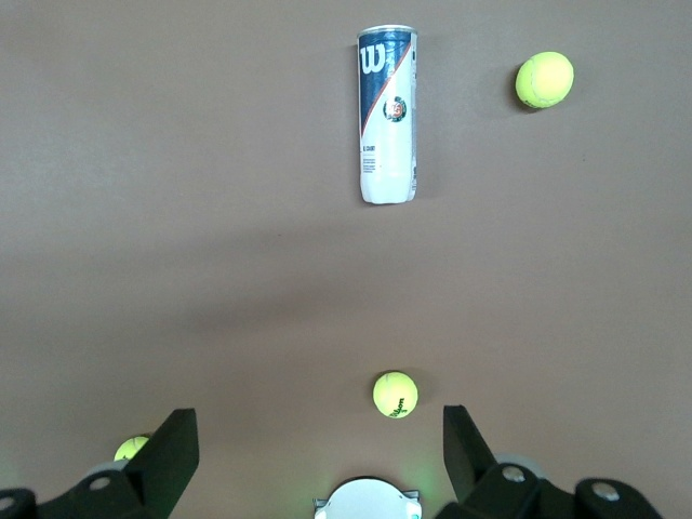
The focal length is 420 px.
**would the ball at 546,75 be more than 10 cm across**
No

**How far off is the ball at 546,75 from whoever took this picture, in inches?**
19.8 in from the camera.

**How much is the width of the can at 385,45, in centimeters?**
My estimate is 7.0 cm.

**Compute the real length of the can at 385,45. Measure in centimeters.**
20.9 cm.

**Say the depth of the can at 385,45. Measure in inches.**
Roughly 19.4 in from the viewpoint.

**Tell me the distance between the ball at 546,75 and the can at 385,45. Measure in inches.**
I'd say 7.8 in.

